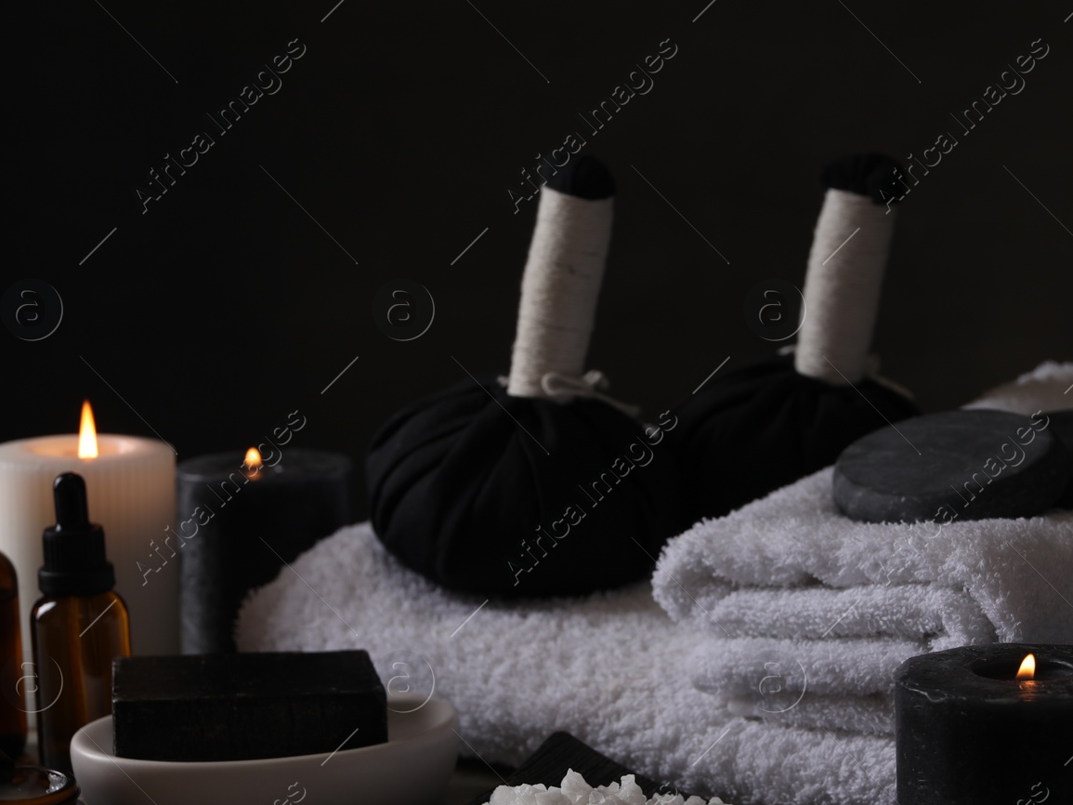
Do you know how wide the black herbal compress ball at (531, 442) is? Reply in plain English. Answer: The black herbal compress ball at (531, 442) has a width of 4.6 inches.
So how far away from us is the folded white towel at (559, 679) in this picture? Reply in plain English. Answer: Relative to the camera, the folded white towel at (559, 679) sits at a depth of 33.6 inches.
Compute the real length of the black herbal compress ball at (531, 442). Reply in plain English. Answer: Based on the photo, the length of the black herbal compress ball at (531, 442) is estimated at 7.1 inches.
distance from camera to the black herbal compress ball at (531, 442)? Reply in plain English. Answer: The depth at the black herbal compress ball at (531, 442) is 35.2 inches.
